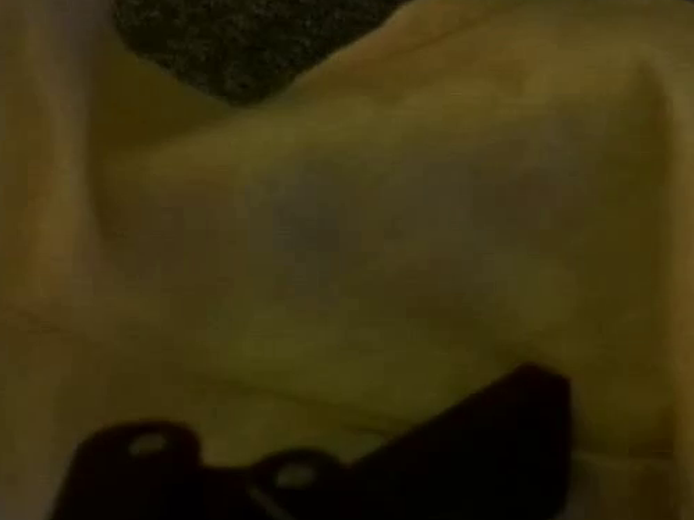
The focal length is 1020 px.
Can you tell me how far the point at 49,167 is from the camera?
0.150 metres

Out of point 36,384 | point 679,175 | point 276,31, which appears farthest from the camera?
point 276,31

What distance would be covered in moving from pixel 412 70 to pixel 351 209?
0.077ft

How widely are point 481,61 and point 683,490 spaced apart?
0.067 meters

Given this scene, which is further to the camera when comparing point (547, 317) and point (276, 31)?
point (276, 31)

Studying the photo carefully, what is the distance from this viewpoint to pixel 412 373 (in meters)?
0.146

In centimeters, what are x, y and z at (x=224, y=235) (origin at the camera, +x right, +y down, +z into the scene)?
(-1.7, -0.3, 14.6)

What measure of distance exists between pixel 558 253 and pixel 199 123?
0.184 ft

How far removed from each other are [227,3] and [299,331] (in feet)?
2.453

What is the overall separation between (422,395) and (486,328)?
0.056ft

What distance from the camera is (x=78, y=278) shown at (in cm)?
15.0

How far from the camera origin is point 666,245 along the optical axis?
13.7 centimetres

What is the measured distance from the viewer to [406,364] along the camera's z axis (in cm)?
14.7

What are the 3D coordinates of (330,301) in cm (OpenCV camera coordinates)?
(-0.2, 0.6, 14.7)

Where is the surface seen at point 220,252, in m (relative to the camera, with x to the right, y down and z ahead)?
(-0.017, -0.001, 0.146)

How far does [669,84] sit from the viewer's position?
5.26 inches

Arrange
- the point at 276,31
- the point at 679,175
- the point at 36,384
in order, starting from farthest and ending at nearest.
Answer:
1. the point at 276,31
2. the point at 36,384
3. the point at 679,175

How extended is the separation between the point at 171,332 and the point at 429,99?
0.050m

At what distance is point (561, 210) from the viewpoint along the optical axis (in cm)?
14.0

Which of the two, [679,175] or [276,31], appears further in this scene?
[276,31]

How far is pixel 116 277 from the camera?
5.88 inches

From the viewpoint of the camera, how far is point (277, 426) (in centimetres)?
15.1
